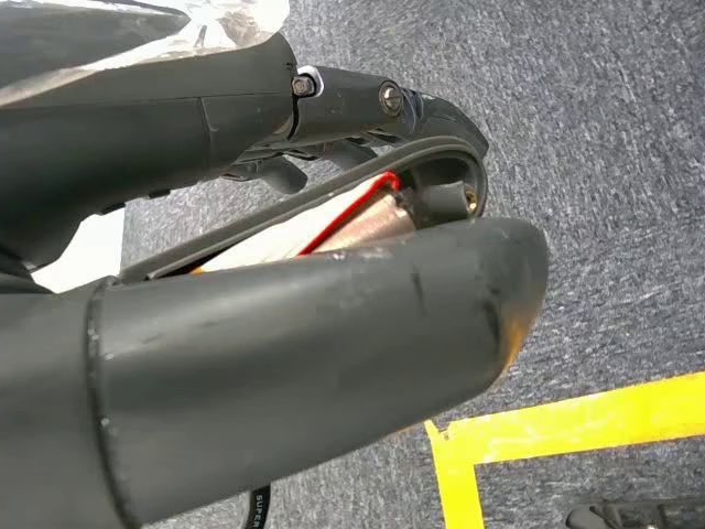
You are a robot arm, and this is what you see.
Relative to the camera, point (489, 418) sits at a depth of 605 mm.
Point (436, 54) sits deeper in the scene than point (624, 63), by 189 mm.
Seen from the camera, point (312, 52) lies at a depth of 962 mm.
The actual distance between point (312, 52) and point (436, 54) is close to 306 mm.
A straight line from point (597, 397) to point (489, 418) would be 134 mm long.
